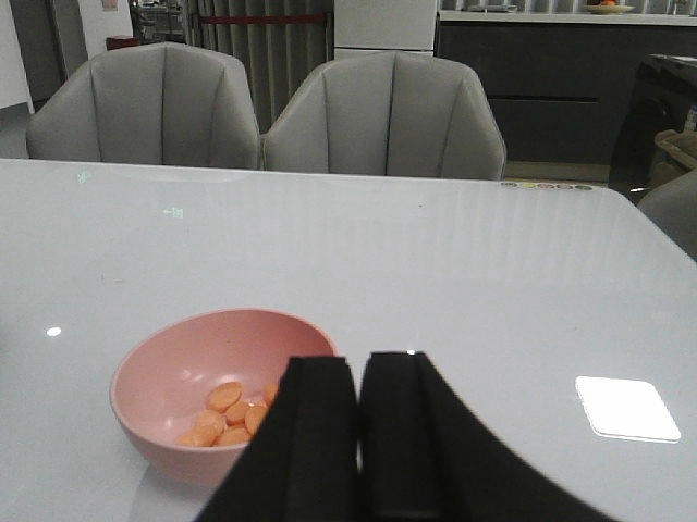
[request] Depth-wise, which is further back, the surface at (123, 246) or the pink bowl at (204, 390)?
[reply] surface at (123, 246)
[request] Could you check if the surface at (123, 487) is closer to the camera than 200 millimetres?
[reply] no
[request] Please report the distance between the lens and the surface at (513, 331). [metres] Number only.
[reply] 0.471
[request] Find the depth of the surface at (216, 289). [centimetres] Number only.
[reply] 52.9
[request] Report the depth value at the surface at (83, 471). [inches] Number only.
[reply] 12.9
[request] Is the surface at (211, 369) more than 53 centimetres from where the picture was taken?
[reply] no
